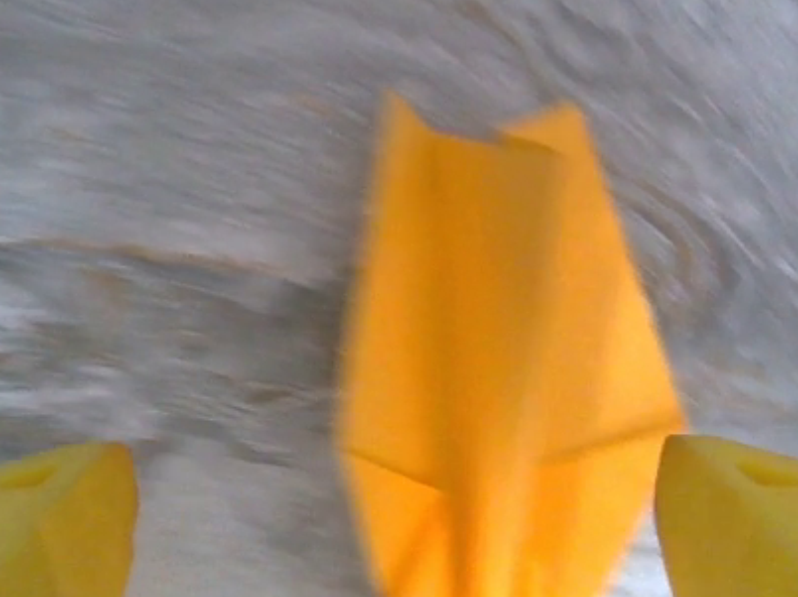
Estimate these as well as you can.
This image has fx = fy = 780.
* **forward reach from fingertips to the paper plane @ (501, 371):** 106mm
* **the paper plane @ (501, 371) left/right of gripper:** right
